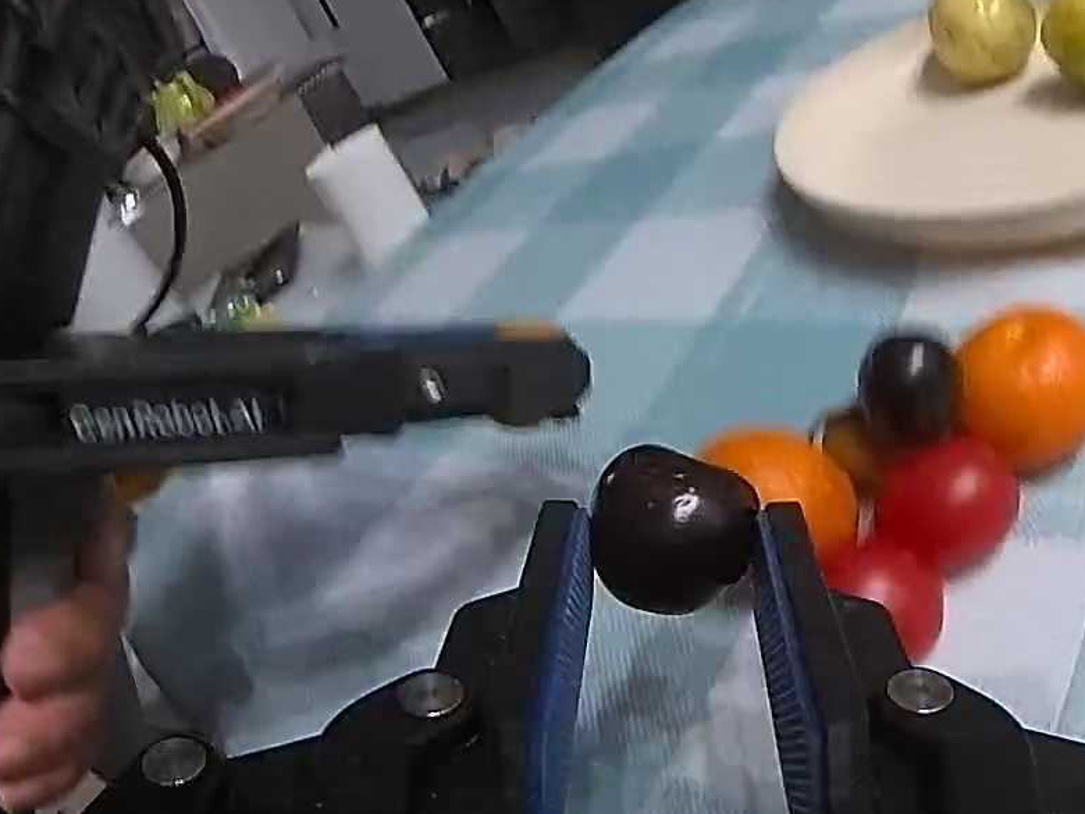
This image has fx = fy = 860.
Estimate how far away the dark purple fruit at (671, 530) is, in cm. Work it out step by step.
Real span: about 2.4 cm
Endpoints: (645, 609), (695, 459)
Span in pixels = sqrt((695 - 645)^2 + (609 - 459)^2) = 158 px
Depth = focal length * real span / span in pixels = 860 * 2.4 / 158 = 13.1 cm
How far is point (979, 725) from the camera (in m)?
0.07
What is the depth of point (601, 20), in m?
2.35
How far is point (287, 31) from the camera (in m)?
3.18
